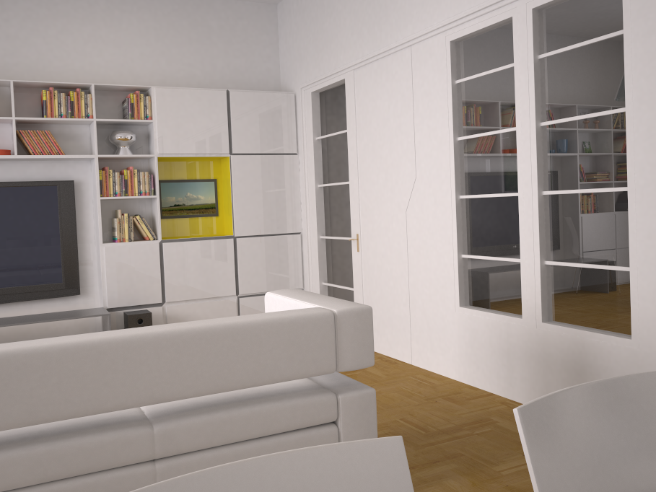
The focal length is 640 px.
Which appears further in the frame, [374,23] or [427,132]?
[374,23]

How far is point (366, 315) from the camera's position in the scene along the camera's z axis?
2.69 meters

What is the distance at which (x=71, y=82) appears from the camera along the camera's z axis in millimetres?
5997

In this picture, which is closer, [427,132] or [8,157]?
[427,132]

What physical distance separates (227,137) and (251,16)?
1478mm

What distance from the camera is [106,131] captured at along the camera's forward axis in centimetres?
608

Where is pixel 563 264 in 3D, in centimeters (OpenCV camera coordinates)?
(135, 10, 370)

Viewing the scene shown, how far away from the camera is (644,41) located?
310 cm

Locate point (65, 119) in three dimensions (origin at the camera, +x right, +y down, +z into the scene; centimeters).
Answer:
(-235, -113, 565)

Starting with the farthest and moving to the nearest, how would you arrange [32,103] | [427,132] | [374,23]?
[32,103]
[374,23]
[427,132]

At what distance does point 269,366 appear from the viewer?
2.49 m

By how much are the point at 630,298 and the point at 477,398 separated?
48.9 inches

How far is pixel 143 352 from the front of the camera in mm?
2268

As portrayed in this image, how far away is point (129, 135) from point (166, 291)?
1.52m

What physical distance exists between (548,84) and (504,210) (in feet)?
2.70

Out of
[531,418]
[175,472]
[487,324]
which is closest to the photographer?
[531,418]

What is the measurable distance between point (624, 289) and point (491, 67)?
64.6 inches

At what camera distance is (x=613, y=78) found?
3.32 metres

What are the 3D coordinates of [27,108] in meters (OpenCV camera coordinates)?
(-2.75, -1.25, 5.75)

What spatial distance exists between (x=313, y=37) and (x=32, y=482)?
5.03 m

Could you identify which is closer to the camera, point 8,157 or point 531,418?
point 531,418

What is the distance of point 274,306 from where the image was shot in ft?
10.5

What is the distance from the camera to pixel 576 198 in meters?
3.58
